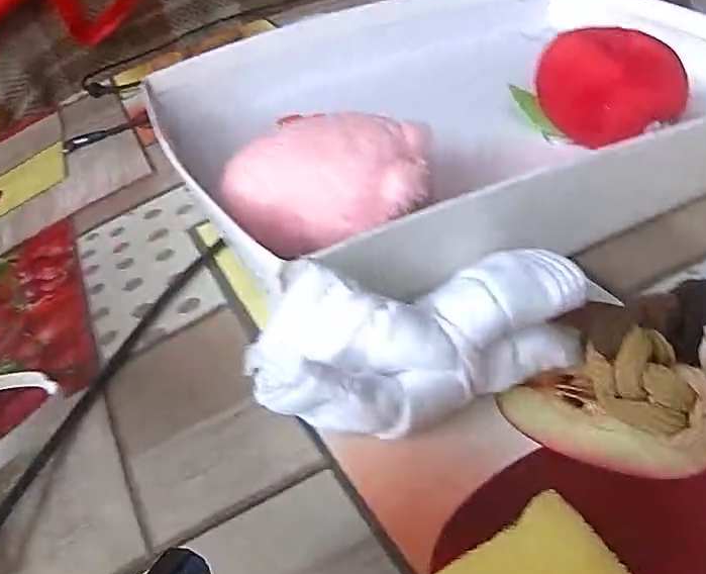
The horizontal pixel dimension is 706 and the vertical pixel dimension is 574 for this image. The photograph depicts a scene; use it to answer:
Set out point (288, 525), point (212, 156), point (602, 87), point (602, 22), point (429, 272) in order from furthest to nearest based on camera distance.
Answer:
1. point (602, 22)
2. point (212, 156)
3. point (602, 87)
4. point (429, 272)
5. point (288, 525)

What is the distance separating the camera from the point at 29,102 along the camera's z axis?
61.3 centimetres

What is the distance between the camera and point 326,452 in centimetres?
15.9

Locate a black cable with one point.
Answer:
(94,377)

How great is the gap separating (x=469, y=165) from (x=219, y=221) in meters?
0.117

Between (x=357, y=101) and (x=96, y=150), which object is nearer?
(x=357, y=101)

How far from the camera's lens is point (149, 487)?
16.0 cm

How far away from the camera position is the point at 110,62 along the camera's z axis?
2.080 feet

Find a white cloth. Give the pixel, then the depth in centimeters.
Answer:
[417, 337], 14.0 centimeters

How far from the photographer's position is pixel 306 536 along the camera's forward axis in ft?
0.456

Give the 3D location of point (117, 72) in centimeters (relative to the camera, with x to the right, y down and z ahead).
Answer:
(-25.5, -23.2, 60.4)

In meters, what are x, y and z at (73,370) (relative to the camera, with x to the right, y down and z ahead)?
(-0.103, 0.026, 0.211)

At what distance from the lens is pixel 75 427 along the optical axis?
0.185 meters

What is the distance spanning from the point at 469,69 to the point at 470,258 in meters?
0.213

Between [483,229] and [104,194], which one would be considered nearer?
[483,229]

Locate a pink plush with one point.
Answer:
[326,180]

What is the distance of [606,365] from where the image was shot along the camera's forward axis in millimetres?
144

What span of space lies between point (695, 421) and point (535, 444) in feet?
0.134

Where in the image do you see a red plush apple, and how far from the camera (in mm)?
(614, 84), 220 mm

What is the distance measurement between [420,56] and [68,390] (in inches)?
11.37

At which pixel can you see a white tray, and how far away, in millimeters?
[559, 205], 181 millimeters

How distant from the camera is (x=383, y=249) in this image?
162 millimetres
